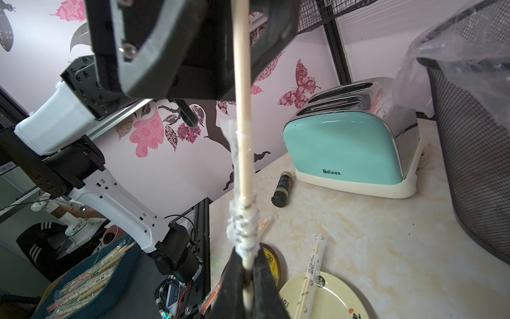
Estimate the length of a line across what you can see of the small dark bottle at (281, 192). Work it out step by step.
True span ≈ 11.2 cm
Edges: (277, 206), (288, 172)
Span in the image = √((288 - 277)² + (206 - 172)²) = 36 px
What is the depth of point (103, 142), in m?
0.629
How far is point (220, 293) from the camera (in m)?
0.064
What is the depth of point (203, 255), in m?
0.517
